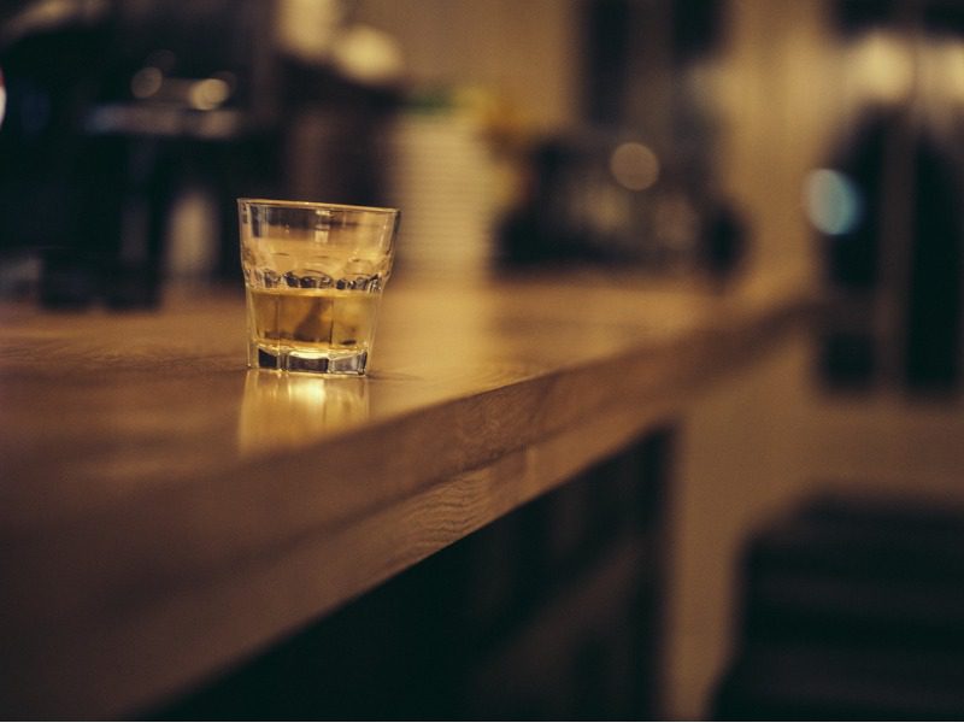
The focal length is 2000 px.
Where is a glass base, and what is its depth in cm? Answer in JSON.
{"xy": [307, 360], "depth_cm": 103.3}
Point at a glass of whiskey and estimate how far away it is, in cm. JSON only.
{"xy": [313, 282], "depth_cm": 103.8}
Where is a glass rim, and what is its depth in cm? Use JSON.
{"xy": [318, 205], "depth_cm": 103.1}
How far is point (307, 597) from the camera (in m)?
0.768
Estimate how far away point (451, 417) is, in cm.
88.6
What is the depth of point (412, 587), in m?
1.542
